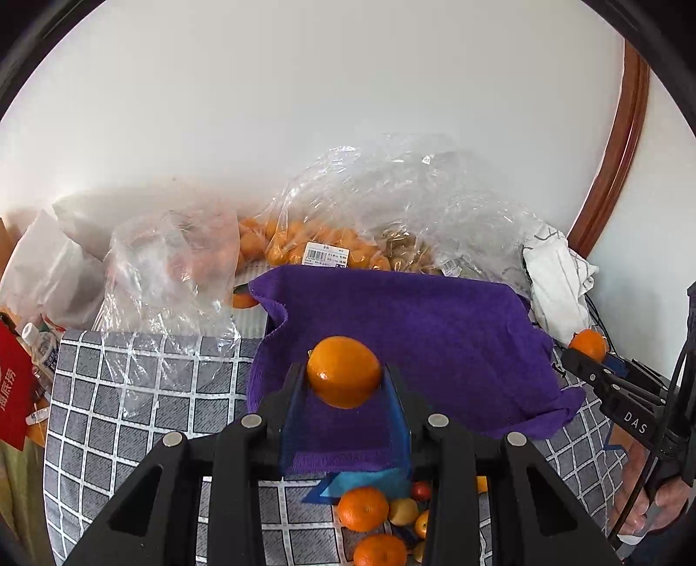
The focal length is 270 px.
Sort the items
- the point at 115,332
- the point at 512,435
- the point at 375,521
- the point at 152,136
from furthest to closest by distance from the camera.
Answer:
the point at 152,136 → the point at 115,332 → the point at 375,521 → the point at 512,435

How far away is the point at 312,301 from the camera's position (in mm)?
300

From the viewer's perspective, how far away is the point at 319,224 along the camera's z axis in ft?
1.14

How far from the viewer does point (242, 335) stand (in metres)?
0.27

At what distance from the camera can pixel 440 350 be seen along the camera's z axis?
28.9 centimetres

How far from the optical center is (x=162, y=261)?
0.24 meters

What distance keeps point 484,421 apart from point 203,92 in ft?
1.74

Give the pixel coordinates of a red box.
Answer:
[13,392]

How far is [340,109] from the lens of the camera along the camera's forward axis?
0.972 feet

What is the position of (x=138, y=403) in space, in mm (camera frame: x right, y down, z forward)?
(-203, 100, 192)

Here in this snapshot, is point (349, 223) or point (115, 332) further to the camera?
point (349, 223)

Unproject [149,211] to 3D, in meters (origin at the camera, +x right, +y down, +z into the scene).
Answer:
(-0.326, -0.152, 0.342)

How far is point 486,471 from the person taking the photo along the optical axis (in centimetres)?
6.2

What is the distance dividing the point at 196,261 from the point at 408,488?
12.04 inches

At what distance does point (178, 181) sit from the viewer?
1.063ft

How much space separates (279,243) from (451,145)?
30.4 centimetres

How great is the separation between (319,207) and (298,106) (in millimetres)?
150

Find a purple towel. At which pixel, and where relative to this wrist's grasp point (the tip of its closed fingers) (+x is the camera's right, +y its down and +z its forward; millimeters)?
(413, 340), offset (79, 8, 163)

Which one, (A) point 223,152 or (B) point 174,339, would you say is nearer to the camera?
(B) point 174,339
